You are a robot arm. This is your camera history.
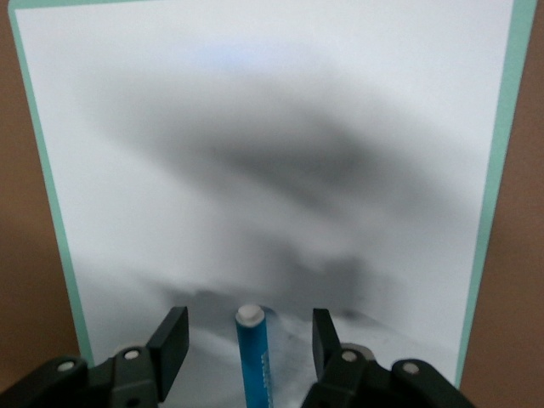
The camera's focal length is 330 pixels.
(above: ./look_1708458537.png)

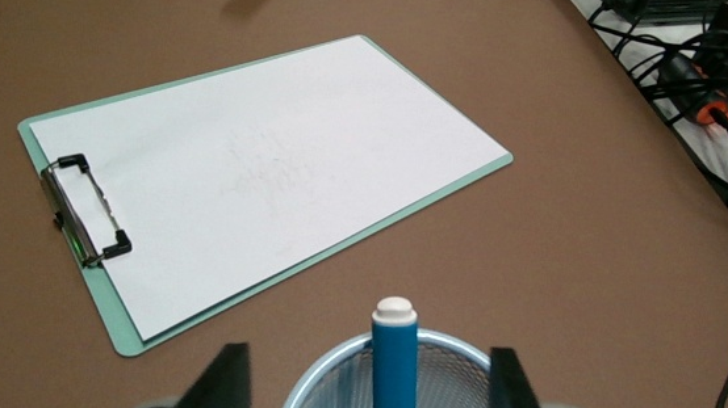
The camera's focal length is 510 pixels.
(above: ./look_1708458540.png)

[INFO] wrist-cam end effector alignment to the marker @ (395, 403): 0.7 cm to the right; 1.5 cm down.
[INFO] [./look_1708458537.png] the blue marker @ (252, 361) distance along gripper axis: 0.5 cm.
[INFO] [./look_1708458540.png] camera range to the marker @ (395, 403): 16.9 cm.
